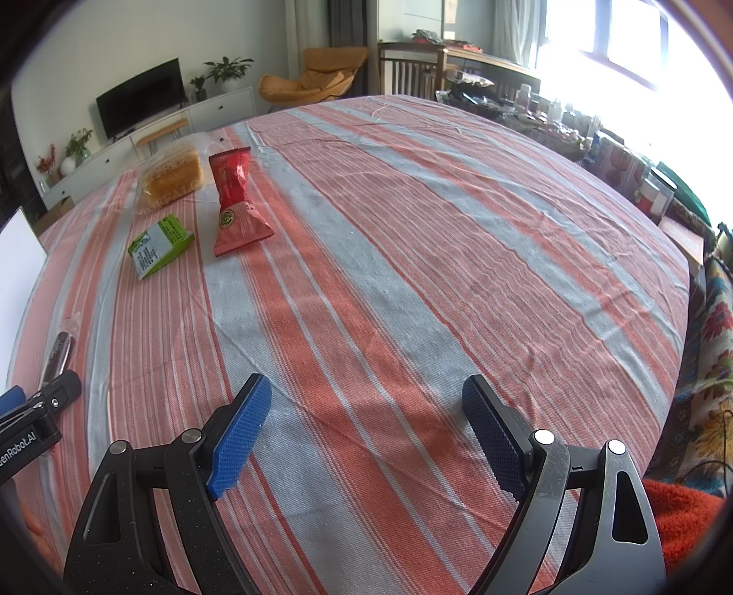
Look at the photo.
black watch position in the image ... no black watch visible
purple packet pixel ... not in view
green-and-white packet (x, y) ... (157, 244)
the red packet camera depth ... 178mm
